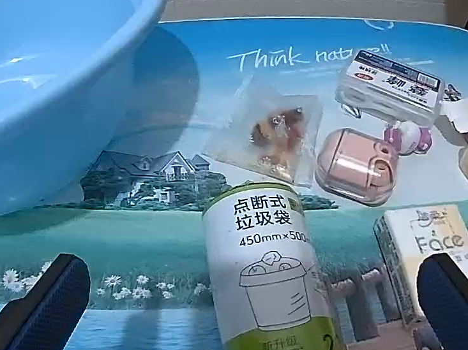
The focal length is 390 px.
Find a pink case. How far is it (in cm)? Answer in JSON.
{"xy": [352, 167], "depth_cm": 21.5}
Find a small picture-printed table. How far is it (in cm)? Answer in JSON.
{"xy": [140, 323], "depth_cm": 16.9}
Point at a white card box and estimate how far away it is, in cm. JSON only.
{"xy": [389, 90], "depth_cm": 26.8}
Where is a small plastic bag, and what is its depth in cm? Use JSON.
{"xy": [269, 134], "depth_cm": 24.8}
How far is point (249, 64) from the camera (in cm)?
32.5
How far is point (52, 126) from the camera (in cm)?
16.7
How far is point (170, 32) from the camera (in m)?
0.358
